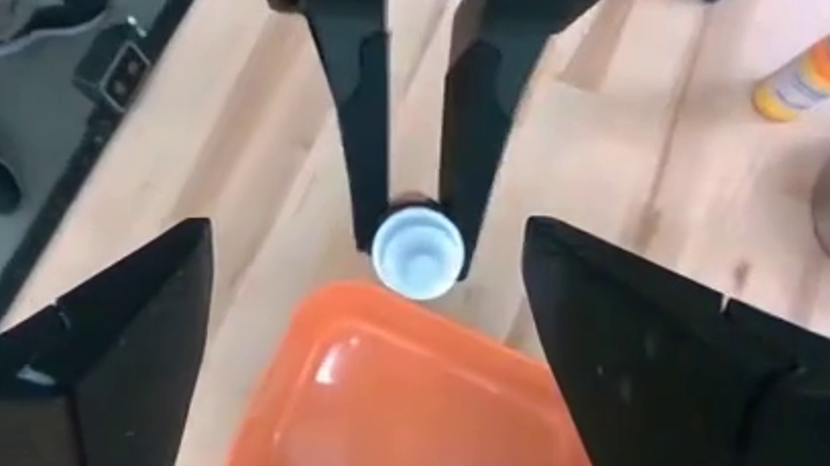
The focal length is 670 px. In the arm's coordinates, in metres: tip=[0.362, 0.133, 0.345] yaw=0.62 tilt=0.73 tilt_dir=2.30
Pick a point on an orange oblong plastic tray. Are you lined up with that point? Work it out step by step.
Orange oblong plastic tray: pixel (405, 399)
Spot straight below the gripper: (384, 281)
Gap right in the picture ≈ 0.013 m
Gap up in the picture ≈ -0.024 m
Picture right, in the arm's axes = (cos(yaw), sin(yaw)) = (cos(0.62), sin(0.62)) = (0.814, 0.581)
Picture up, in the arm's axes = (-sin(yaw), cos(yaw)) = (-0.581, 0.814)
Move = gap right · picture right + gap up · picture up = 0.013 · (0.814, 0.581) + (-0.024) · (-0.581, 0.814) = (0.025, -0.012) m
Target = tip + move = (0.362, 0.133) + (0.025, -0.012) = (0.387, 0.121) m
Distance to move = √(0.025² + (-0.012)²) = 0.028 m
Lined up (within 0.02 m)? 0.028 ≥ 0.02, so no
